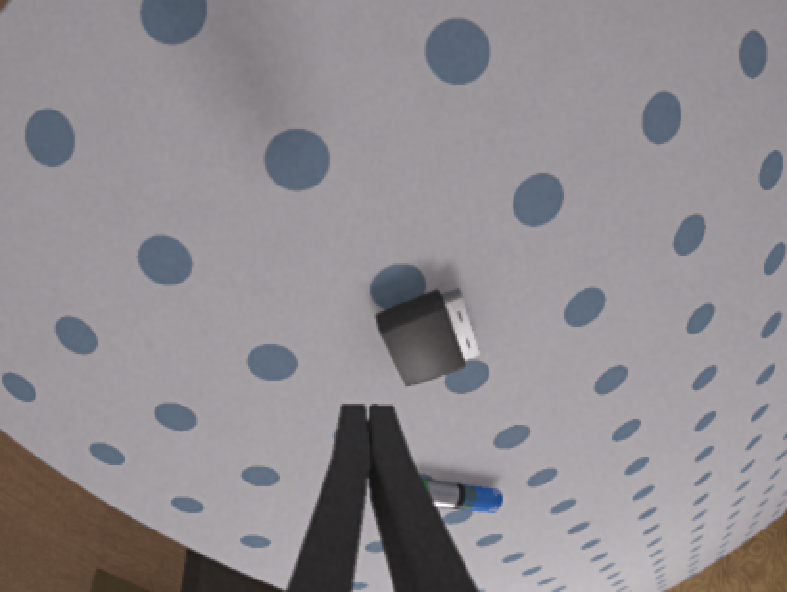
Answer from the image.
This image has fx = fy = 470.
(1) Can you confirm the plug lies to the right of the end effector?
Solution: yes
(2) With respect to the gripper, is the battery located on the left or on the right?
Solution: right
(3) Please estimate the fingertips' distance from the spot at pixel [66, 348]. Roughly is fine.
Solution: 13 cm
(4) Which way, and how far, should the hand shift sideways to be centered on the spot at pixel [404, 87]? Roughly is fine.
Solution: right by 1 cm
